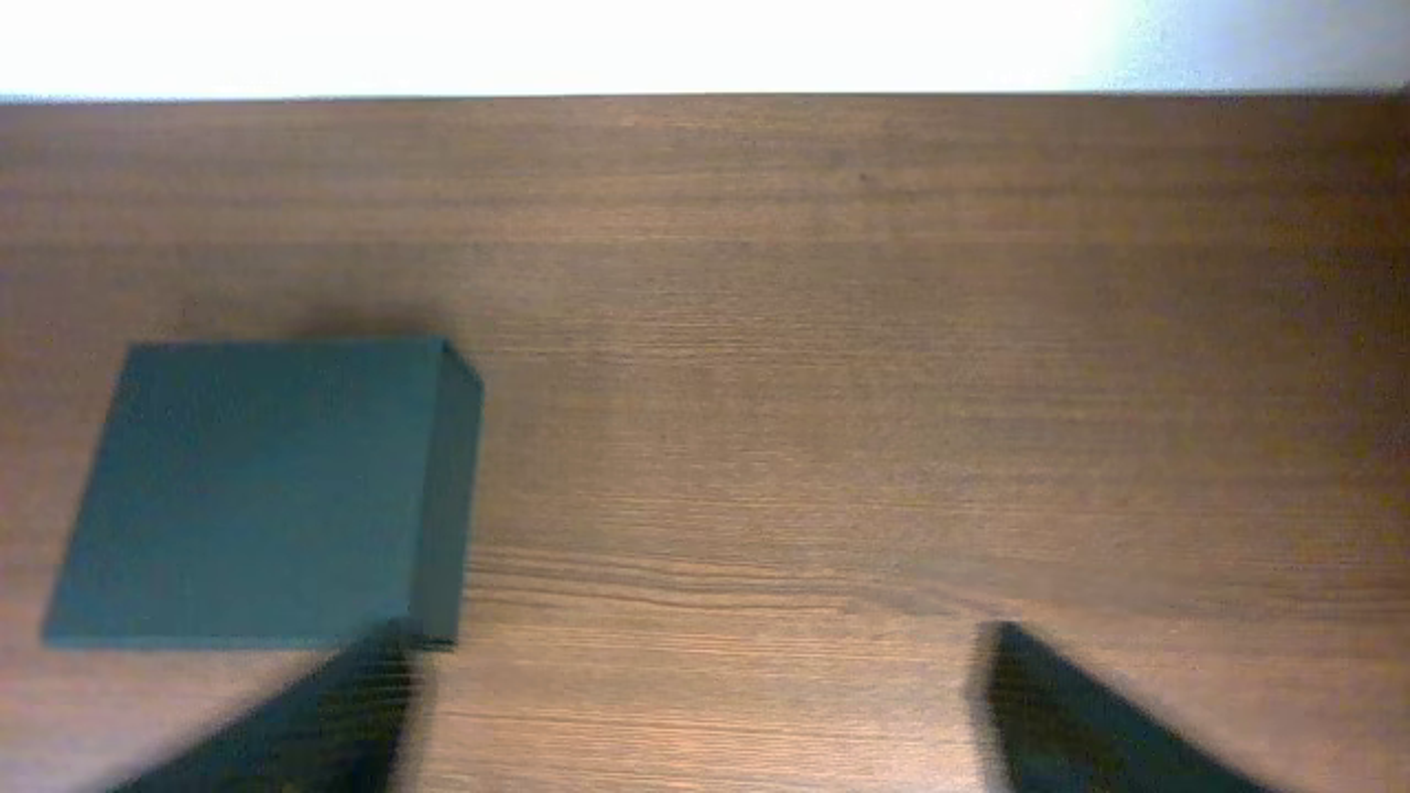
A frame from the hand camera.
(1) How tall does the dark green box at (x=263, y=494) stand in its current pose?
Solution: 83 millimetres
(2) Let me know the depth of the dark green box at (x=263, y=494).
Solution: 409 millimetres
